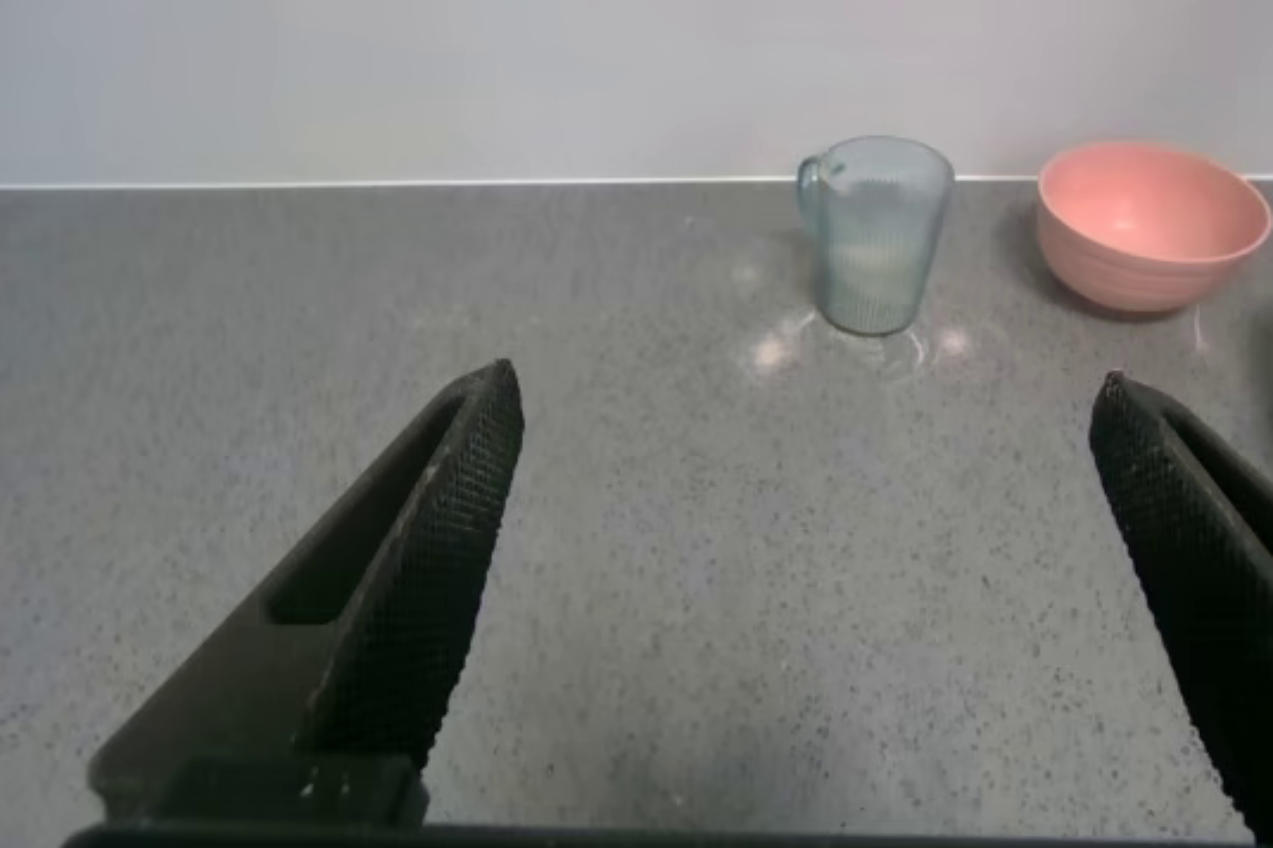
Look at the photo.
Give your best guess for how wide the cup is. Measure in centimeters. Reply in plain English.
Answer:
That'd be about 8.8 cm.
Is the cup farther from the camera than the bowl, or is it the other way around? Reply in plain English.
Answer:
It's the bowl.
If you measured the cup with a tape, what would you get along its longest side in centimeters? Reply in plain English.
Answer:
Roughly 12.7 cm at its longest.
